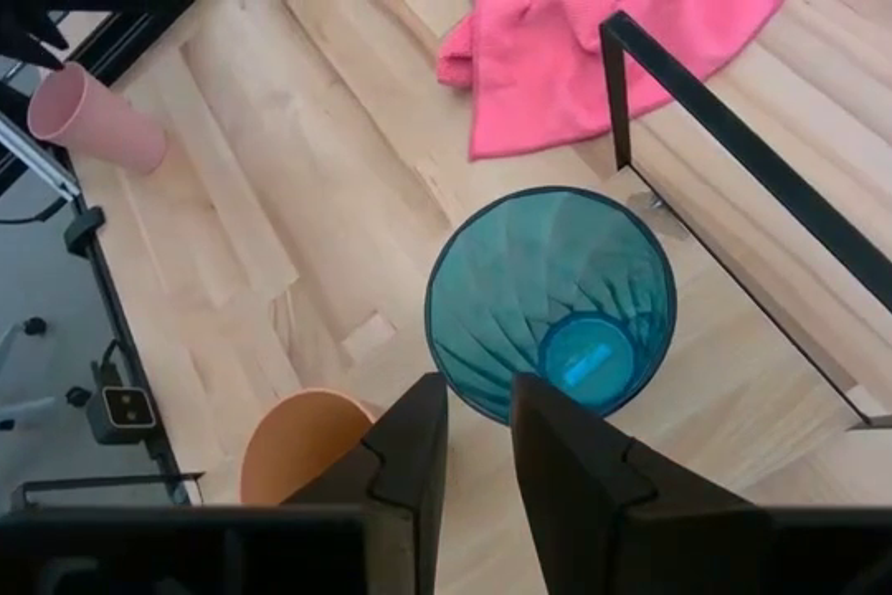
Output the position of the teal tumbler minus the position of the fingertips, along camera axes x right, y down, z forward, in inches.
=> [0.6, -0.8, 4.4]
Please report the offset of the orange-brown cup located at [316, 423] from the fingertips as a signed x, y, z triple in inches along the camera axes x right, y down, z forward.
=> [-3.0, 1.9, 7.3]
